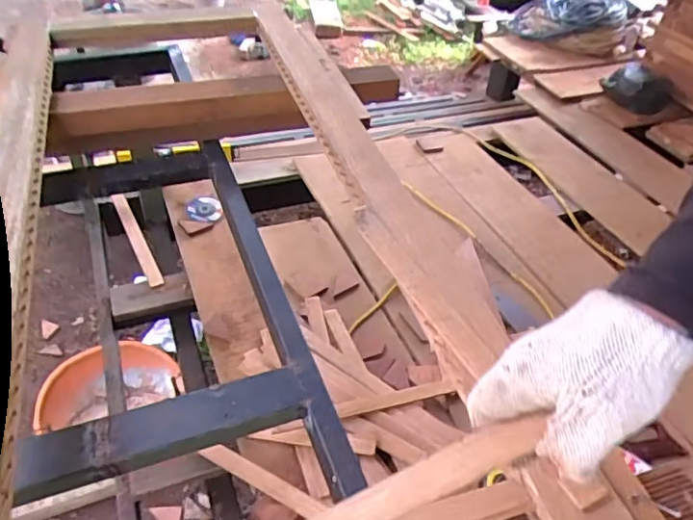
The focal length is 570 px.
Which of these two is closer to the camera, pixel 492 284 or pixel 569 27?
pixel 492 284

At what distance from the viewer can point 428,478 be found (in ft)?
1.102

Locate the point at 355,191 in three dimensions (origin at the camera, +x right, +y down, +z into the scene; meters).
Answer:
(0.012, -0.088, 0.737)

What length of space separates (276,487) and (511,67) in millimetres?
1941

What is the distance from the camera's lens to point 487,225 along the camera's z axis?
1.488 metres

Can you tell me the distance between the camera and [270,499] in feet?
3.026

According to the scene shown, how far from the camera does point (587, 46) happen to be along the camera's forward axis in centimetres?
226.3

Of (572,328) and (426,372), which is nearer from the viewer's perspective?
(572,328)

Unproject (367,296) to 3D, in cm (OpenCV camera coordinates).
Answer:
(4.5, 7.9, 125.9)

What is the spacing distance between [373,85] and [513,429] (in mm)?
805

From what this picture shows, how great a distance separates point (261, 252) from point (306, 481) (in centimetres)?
40.6

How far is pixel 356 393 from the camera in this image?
1021mm

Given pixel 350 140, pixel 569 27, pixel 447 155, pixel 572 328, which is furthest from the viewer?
pixel 569 27

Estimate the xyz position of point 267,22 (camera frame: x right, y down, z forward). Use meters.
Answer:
(-0.148, -0.442, 1.068)

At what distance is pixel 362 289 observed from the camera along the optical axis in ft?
4.200

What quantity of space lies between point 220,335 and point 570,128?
142.1 centimetres

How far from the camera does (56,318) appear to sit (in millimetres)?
2049

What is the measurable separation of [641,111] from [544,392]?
1.917m

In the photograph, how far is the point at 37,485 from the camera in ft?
1.788

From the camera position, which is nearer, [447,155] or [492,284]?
[492,284]

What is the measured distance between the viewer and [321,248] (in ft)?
4.511

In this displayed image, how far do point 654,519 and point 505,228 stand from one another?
3.580 ft

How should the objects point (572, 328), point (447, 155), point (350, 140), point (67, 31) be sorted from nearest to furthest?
point (572, 328), point (350, 140), point (67, 31), point (447, 155)
